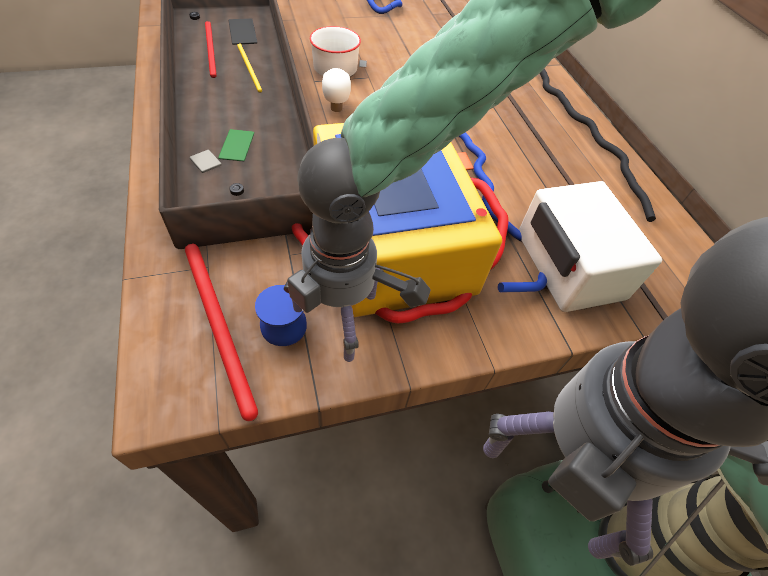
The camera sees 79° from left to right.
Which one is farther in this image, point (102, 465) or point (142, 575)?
point (102, 465)

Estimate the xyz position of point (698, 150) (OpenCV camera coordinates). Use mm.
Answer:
(809, -354, 1202)

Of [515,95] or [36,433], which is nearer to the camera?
[515,95]

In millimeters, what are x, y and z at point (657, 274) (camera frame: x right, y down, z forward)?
(481, -24, 822)

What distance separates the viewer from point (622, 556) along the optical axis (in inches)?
12.15

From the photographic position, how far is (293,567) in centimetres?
115.4

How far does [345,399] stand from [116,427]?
0.961 ft

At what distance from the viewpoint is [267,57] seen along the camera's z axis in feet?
3.631

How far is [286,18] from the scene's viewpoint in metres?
1.245

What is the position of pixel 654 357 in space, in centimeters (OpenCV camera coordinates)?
(13.5, 3.5, 23.3)

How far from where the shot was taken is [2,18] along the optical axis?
6.736 ft

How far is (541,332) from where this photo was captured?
2.402ft

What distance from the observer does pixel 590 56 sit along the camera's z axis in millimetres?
1519

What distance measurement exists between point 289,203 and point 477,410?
0.958 m

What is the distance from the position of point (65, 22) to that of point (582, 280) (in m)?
2.555

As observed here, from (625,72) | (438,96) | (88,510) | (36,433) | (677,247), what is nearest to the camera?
(438,96)

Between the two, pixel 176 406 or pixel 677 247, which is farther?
pixel 677 247

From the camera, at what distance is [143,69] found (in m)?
1.056

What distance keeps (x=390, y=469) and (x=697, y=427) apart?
3.923 feet

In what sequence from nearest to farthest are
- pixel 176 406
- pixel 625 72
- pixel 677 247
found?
pixel 176 406 → pixel 677 247 → pixel 625 72

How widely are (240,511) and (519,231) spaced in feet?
2.738

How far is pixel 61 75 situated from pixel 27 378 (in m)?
1.634

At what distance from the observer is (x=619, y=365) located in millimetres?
255
